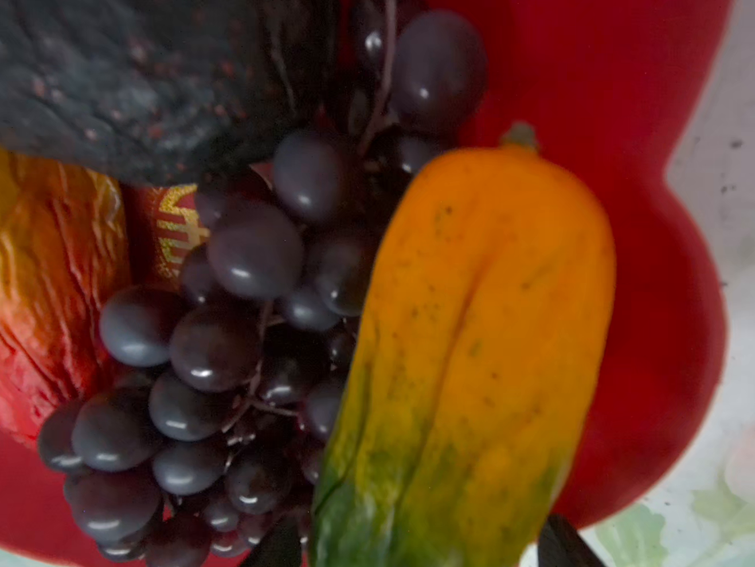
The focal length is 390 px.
Operator: Distance from the end of the fingers to the green-orange fruit near (474, 340), please.
Options: 57 mm | 33 mm
Robot: 57 mm
